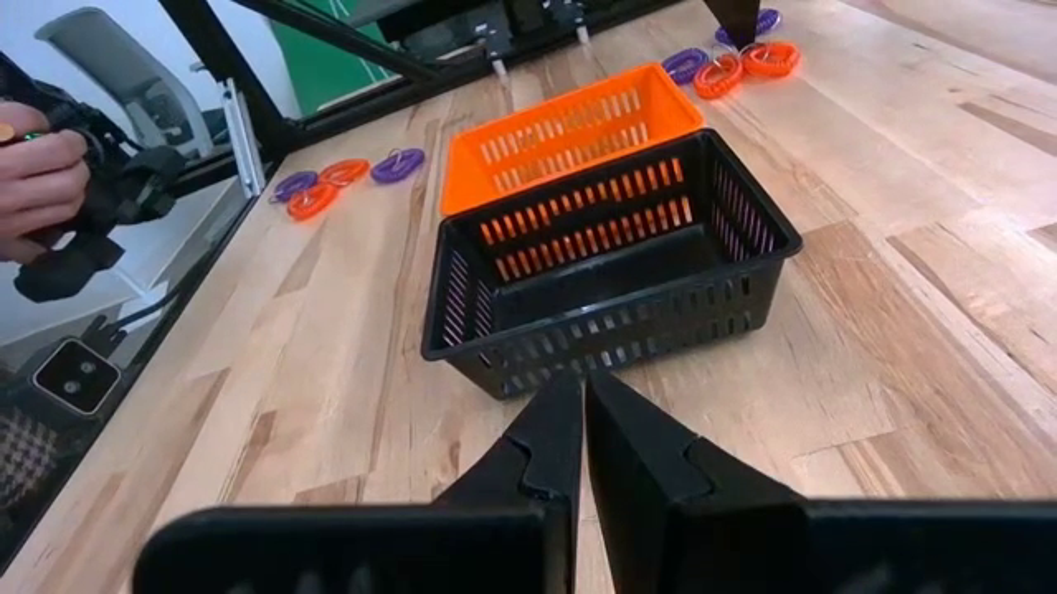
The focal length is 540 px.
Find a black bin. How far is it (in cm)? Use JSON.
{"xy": [611, 269], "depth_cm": 30.3}
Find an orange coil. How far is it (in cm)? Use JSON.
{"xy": [717, 80], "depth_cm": 43.8}
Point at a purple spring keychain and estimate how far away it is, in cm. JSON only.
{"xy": [390, 172], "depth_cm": 52.7}
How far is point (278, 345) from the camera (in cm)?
36.4
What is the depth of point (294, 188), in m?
0.58
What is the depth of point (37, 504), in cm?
32.1
